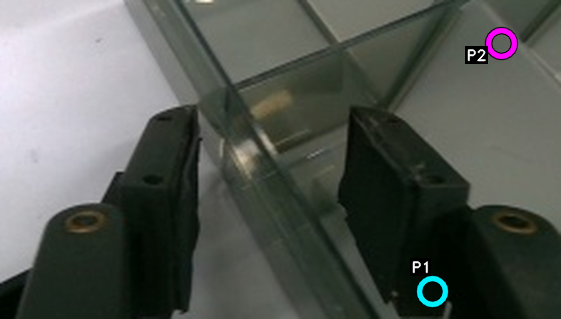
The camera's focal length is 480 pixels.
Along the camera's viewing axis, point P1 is 3 in out.
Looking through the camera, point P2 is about 3 in away.
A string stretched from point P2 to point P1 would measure 2 in.
